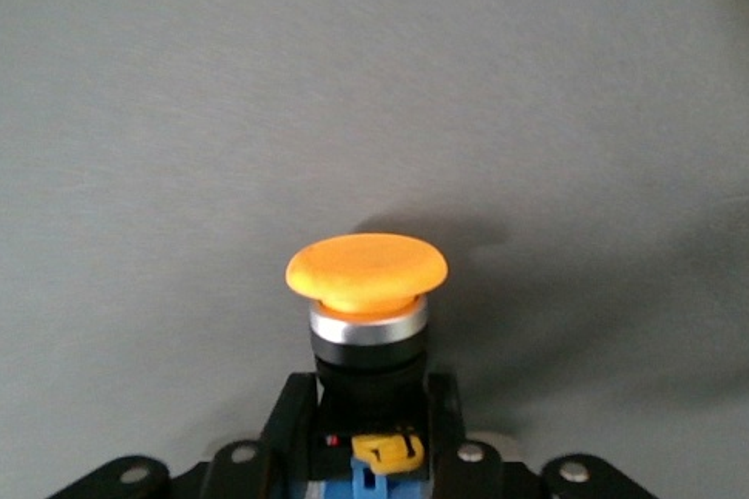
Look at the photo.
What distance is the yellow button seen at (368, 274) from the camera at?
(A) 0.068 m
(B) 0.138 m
B
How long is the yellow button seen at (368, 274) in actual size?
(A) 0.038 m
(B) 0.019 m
A
